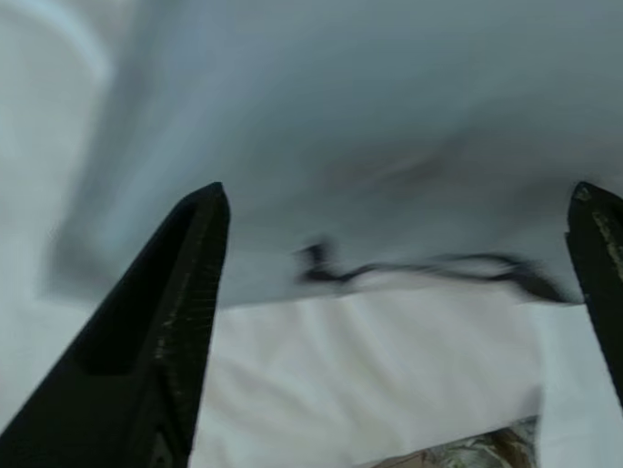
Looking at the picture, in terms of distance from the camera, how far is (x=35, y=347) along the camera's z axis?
31.1 centimetres

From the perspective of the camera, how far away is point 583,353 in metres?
0.306

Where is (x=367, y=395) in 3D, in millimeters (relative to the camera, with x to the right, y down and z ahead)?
(31, 88, 319)

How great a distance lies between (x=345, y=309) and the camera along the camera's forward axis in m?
0.314

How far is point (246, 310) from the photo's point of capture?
1.026 feet

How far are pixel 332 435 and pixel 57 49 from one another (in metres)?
0.249

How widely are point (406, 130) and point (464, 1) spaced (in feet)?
0.221

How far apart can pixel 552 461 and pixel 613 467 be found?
32 millimetres

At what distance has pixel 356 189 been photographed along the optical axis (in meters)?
0.288

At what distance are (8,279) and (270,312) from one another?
134 mm

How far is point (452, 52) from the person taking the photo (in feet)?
0.898

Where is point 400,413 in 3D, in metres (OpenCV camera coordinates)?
(0.050, 0.099, 0.321)

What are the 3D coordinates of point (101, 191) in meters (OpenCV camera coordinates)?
(-0.107, -0.022, 0.308)

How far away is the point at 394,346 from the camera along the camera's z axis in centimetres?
31.7

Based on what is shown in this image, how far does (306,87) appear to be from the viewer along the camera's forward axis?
0.282m

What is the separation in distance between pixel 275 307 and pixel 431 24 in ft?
0.537

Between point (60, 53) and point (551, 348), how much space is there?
0.302 m

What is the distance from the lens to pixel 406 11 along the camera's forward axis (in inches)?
10.92
